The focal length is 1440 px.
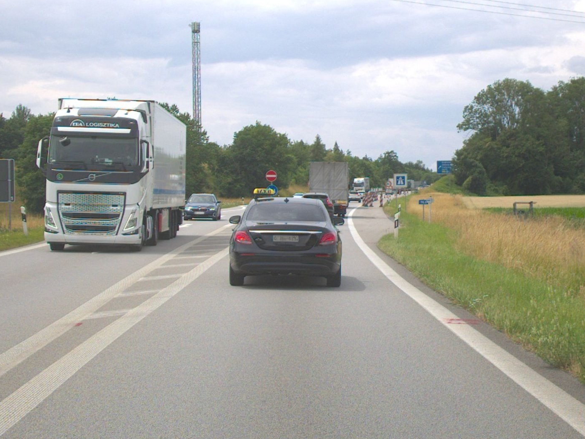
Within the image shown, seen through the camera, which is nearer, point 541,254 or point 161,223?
point 541,254

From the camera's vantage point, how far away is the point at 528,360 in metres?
13.0

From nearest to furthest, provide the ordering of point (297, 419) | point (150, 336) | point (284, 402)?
point (297, 419)
point (284, 402)
point (150, 336)

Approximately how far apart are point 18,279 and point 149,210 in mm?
13424

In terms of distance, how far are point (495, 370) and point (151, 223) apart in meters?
25.8

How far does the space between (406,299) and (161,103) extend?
805 inches

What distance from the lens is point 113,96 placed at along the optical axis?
40250 mm

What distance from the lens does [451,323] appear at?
16.8m

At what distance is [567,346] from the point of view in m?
12.9

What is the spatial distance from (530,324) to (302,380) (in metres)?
4.76

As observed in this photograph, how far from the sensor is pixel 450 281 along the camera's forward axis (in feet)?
75.2

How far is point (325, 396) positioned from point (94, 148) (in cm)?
2904

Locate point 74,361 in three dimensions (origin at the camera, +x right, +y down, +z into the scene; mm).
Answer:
(-1912, 1239, 12627)

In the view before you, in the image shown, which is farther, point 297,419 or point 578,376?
point 578,376

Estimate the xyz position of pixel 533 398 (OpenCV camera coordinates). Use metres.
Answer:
(1.79, 1.33, 10.71)

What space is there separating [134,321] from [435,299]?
17.4ft

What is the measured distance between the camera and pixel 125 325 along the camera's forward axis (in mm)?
15844

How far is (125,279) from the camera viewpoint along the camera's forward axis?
24308 millimetres

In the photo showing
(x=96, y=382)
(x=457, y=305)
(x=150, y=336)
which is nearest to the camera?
(x=96, y=382)

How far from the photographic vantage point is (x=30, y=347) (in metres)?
13.8

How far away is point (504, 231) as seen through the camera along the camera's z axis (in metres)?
41.1

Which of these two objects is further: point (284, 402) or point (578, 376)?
point (578, 376)

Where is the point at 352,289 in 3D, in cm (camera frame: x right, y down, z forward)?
(93, 107, 2239)
